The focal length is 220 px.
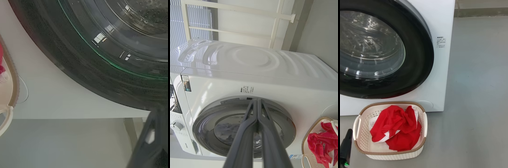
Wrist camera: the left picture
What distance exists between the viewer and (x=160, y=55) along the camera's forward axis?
40.0cm

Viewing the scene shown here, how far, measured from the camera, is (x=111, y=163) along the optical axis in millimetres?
1442

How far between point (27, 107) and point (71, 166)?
516 millimetres

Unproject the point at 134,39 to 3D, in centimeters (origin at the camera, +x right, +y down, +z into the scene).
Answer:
(9.8, -9.0, 43.0)

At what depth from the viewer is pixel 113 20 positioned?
43.2cm

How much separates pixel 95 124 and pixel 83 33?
932mm

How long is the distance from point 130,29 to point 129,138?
1.531 meters

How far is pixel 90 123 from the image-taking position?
4.035ft

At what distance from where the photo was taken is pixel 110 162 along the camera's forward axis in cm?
144.5

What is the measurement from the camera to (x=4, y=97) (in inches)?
21.21

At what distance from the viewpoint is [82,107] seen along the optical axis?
0.561 meters

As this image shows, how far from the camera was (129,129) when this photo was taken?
1758 mm

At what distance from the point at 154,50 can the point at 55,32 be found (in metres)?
0.180

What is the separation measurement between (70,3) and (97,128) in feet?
3.246

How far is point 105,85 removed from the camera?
43.6cm

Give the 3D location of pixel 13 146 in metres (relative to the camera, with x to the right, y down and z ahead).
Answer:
(-0.201, 0.191, 0.747)

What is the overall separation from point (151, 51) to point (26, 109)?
367mm

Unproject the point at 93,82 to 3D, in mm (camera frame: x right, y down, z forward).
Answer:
(19, -3, 440)
